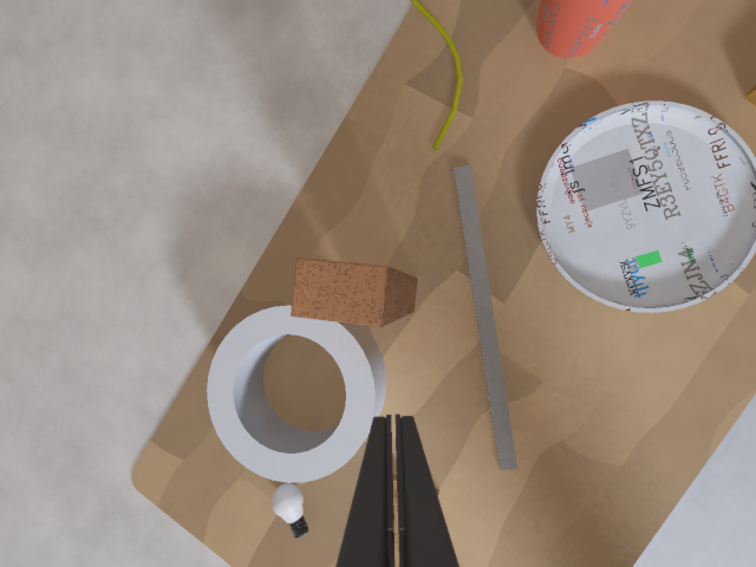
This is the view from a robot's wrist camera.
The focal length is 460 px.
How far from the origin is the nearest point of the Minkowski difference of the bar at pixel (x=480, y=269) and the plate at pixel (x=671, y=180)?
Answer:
37 millimetres
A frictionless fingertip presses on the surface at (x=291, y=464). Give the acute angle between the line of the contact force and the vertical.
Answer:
0 degrees
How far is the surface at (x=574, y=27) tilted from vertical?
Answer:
3 degrees
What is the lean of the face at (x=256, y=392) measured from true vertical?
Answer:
0 degrees
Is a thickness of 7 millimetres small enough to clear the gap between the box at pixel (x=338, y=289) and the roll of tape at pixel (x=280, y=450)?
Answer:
yep
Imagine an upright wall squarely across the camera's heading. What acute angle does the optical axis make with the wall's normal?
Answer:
80 degrees
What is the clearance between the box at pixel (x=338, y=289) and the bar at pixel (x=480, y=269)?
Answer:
37 millimetres
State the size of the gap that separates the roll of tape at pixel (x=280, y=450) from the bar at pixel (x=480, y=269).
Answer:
69 millimetres
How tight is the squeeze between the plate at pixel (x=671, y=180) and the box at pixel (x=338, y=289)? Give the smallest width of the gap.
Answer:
87 millimetres
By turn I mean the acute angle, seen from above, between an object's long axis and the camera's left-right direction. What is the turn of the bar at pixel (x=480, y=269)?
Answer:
82 degrees
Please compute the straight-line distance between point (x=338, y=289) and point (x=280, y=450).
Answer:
161 millimetres
